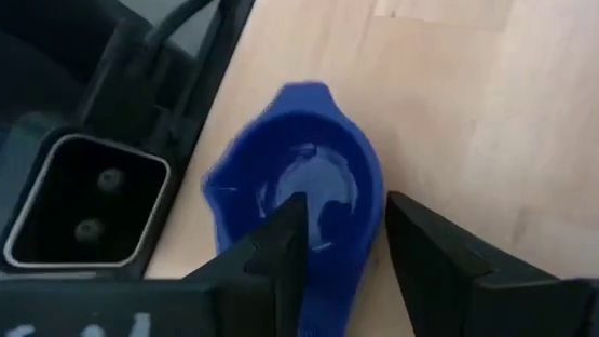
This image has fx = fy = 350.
**Question:** Which way must you shift to be aligned with the blue cup at column 298, row 186: left or right?
**Answer:** Left, no doubt.

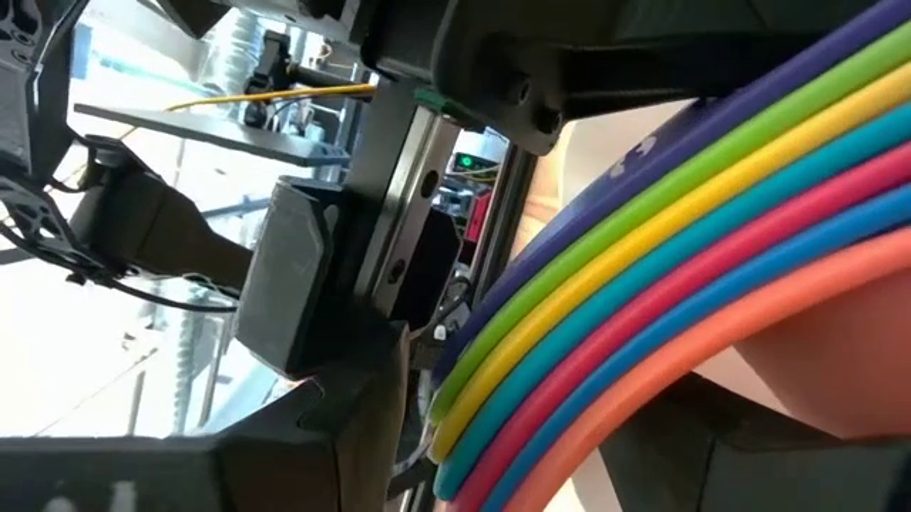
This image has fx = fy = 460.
**Question:** Which way must you shift to be aligned with the coloured rims at column 683, row 243: left or right?
**Answer:** Right, no doubt.

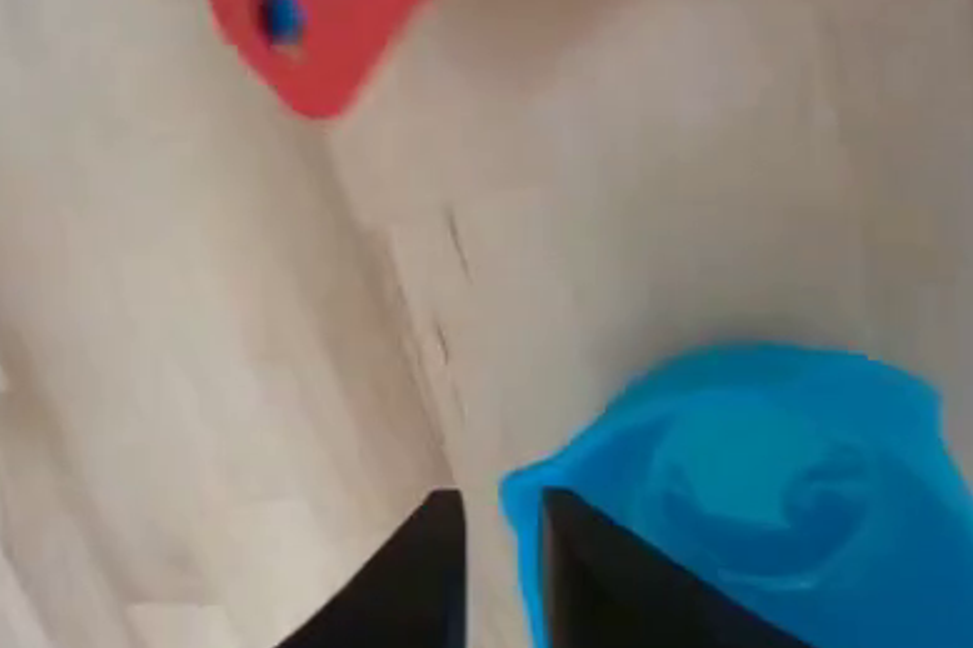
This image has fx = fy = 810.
**Question:** Which way must you shift to be aligned with the light blue cup at column 789, row 526: left or right?
**Answer:** Right, no doubt.

